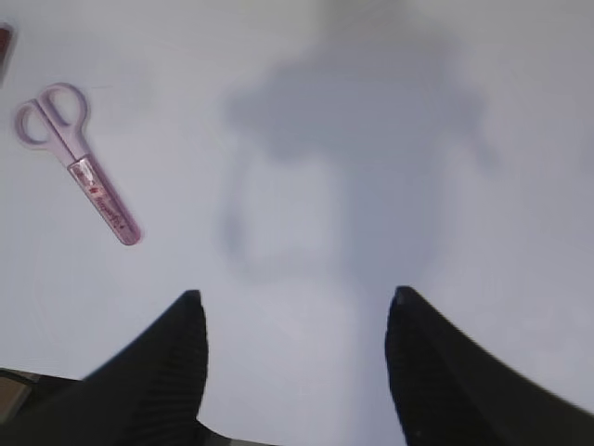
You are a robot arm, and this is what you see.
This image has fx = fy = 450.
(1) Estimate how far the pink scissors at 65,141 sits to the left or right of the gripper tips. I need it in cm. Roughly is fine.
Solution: From here, 16 centimetres left.
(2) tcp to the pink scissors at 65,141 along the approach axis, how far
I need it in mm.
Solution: 213 millimetres from the fingertips.
